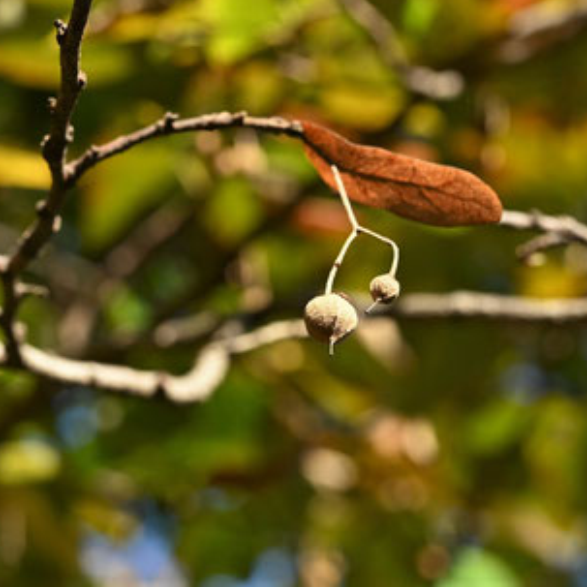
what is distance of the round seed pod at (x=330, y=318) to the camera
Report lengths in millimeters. 267 millimeters or so.
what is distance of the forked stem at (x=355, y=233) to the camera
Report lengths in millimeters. 278 millimeters or so.
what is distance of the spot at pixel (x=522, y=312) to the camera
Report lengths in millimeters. 383 millimeters or so.
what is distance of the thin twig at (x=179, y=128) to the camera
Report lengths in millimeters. 270 millimeters or so.
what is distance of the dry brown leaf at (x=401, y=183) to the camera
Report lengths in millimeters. 281 millimeters or so.
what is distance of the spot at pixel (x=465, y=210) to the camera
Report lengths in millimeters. 279 millimeters or so.
